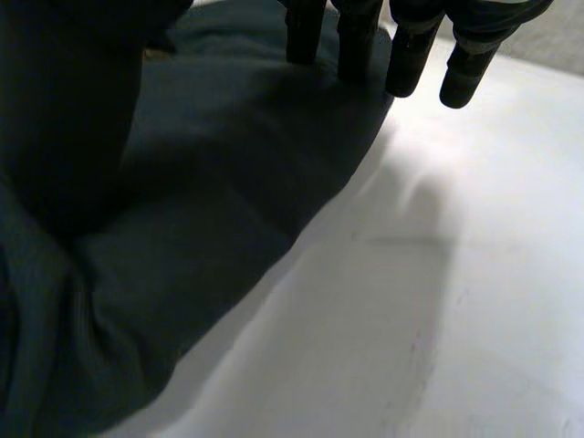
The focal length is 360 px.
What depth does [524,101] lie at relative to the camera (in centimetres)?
34.9

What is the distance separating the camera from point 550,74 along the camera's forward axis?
0.475m

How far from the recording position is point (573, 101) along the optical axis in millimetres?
379

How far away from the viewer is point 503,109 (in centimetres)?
31.8

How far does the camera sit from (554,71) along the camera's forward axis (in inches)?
19.53

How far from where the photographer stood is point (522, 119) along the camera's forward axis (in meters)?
0.308

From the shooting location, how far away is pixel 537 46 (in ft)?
1.642

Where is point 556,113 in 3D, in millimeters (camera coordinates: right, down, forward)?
(252, -97, 335)

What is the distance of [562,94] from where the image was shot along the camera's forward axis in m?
0.397

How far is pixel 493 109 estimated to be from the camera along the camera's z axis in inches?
12.35
